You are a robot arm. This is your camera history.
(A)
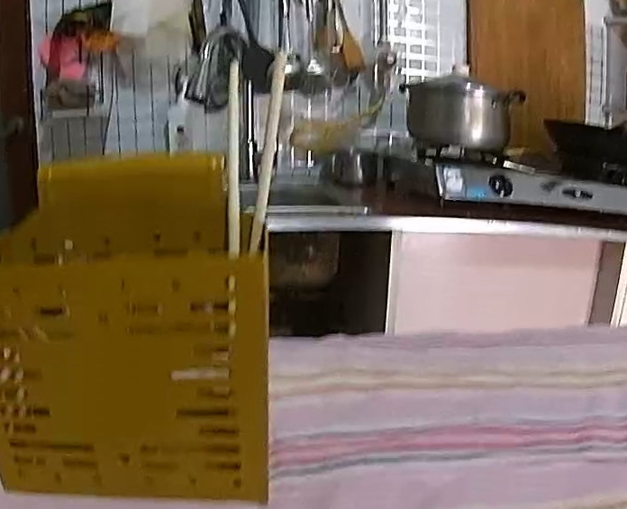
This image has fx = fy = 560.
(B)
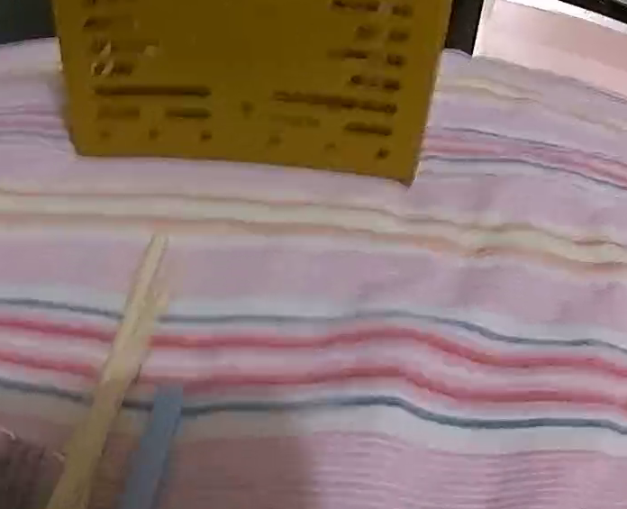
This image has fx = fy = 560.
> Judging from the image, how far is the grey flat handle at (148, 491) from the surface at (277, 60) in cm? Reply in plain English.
The distance is about 16.4 cm.
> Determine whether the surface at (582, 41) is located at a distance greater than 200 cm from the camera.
No.
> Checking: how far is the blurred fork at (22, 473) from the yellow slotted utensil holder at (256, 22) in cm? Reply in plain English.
Roughly 17.3 cm in a straight line.
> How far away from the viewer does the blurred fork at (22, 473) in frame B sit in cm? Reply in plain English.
Roughly 11.3 cm from the viewpoint.
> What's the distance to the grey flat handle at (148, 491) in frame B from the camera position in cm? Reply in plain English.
Around 11.3 cm.
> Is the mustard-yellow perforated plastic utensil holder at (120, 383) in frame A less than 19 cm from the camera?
No.
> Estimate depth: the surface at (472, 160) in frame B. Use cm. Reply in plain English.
Around 25.5 cm.
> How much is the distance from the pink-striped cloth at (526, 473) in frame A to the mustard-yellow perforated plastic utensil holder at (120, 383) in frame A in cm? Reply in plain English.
Somewhere around 22.3 cm.
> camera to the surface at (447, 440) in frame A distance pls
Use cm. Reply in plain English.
The depth is 31.0 cm.
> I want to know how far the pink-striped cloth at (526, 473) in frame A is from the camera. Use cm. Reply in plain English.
I'd say 27.9 cm.
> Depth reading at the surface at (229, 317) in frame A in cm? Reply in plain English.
It's about 23.7 cm away.
